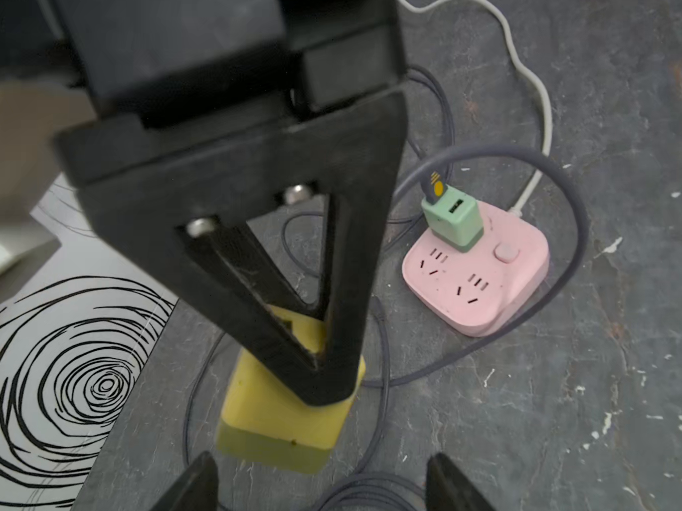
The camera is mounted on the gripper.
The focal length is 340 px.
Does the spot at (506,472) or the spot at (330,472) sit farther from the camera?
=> the spot at (330,472)
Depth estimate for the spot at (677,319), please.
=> 23.7 cm
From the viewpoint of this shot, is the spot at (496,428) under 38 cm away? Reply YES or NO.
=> YES
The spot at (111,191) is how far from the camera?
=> 5.9 cm
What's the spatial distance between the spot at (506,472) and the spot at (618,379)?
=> 9.6 cm
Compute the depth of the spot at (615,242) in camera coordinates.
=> 27.6 cm
